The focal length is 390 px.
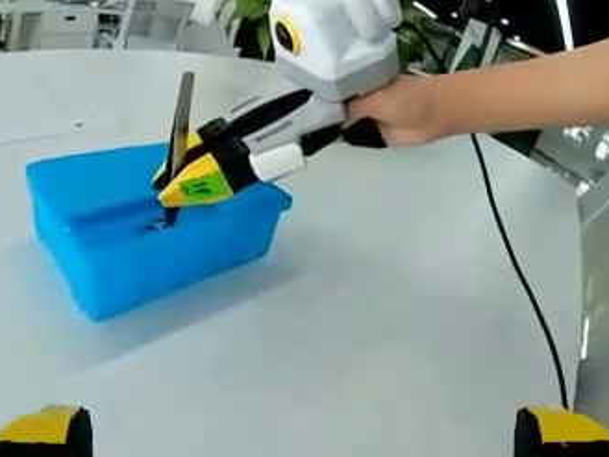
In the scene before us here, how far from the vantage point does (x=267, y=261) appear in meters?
0.308

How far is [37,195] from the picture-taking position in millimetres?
201

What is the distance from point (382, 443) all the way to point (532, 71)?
262 mm

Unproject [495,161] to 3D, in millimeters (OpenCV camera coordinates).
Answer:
(581, -206, 1083)

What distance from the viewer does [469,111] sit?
0.834ft

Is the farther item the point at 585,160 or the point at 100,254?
the point at 585,160

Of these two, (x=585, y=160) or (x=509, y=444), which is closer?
(x=509, y=444)

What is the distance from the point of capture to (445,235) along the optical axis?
0.463 m

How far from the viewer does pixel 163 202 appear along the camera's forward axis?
9.80 inches

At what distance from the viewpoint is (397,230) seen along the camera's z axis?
0.435 meters

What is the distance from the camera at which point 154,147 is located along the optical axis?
30.6cm

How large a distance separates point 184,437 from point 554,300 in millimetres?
442

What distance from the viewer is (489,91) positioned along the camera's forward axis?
0.242m

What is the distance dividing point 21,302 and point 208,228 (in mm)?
130

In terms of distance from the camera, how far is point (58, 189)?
0.240m

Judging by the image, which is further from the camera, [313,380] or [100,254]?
[313,380]

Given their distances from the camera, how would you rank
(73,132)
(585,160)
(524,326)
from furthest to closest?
(585,160), (73,132), (524,326)

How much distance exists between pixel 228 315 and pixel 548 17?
543.8 centimetres

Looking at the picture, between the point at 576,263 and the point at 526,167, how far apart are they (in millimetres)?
865

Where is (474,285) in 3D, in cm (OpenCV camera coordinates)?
(17.8, 5.9, 37.9)

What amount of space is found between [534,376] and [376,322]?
15.2 cm

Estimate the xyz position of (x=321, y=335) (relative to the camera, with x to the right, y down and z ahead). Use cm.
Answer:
(1.1, 7.2, 25.5)

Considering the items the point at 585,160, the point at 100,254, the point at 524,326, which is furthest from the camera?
the point at 585,160
